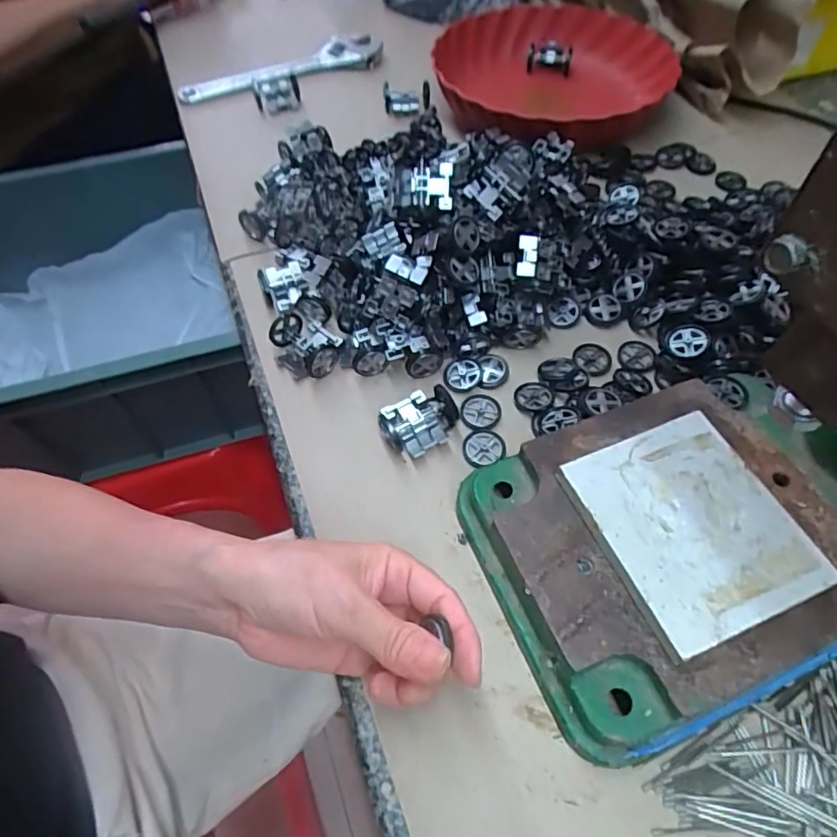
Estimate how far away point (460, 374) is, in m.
0.390
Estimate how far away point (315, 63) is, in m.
0.626
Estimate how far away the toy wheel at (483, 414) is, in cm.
37.8
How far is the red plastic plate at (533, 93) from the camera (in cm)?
59.9
